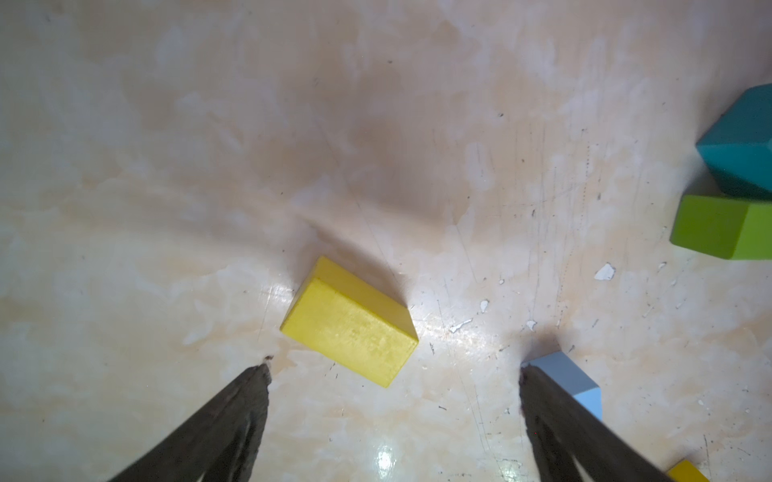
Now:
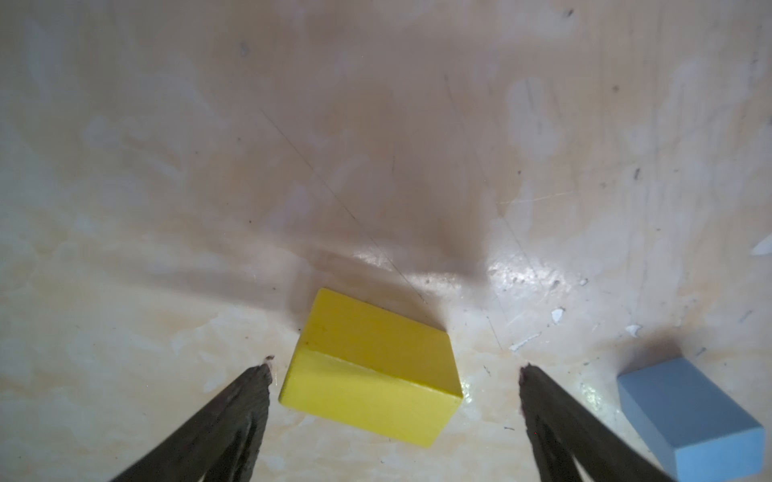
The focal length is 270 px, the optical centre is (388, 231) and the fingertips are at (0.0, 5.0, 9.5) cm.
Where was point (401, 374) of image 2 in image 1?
[379, 317]
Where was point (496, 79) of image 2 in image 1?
[461, 139]
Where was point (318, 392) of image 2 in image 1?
[315, 324]
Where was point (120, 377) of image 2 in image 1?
[101, 318]
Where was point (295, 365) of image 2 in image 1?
[305, 294]
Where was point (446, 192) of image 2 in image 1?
[423, 201]
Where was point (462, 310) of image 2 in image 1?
[421, 291]
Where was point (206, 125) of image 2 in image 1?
[273, 120]
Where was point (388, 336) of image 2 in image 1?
[369, 295]
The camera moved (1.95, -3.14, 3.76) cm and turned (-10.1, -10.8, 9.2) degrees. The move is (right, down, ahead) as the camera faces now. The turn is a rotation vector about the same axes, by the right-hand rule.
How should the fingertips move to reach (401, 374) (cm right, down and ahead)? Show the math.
Same point in image 1: (379, 317)
Lens distortion: small
With the camera's turn undone = (379, 317) rotated by (10.1, 10.8, -9.2) degrees = (439, 264)
Shift in y = 264 - 374 = -110 px
Pixels from centre = 264 - 231 = 33 px
Depth = (focal length * move down - pixels from centre * move ahead) / shift = (270 * (-3.14) - 33 * 3.76) / (-110) = (-847.8 - 124.08) / (-110) = -971.88 / (-110) = 8.8 cm
Right of the camera: about 0.4 cm
Down from the camera: about 4.4 cm
From the fingertips = (right, down, depth) - fingertips = (0.4, 4.4, 8.8) - (0.0, 5.0, 9.5) = (0.4, -0.6, -0.7) cm
Is that point where the fingertips would close? yes
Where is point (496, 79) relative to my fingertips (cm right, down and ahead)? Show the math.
Same point in image 1: (461, 139)
Lens distortion: small
With the camera's turn undone = (461, 139) rotated by (10.1, 10.8, -9.2) degrees = (506, 56)
Shift in y = 56 - 79 = -23 px
Pixels from centre = 56 - 231 = -175 px
Depth = (focal length * move down - pixels from centre * move ahead) / shift = (270 * (-3.14) - (-175) * 3.76) / (-23) = (-847.8 - (-658)) / (-23) = -189.8 / (-23) = 8.3 cm
Right of the camera: about 3.3 cm
Down from the camera: about -4.4 cm
From the fingertips = (right, down, depth) - fingertips = (3.3, -4.4, 8.3) - (0.0, 5.0, 9.5) = (3.3, -9.4, -1.2) cm
Is that point where the fingertips would close? no
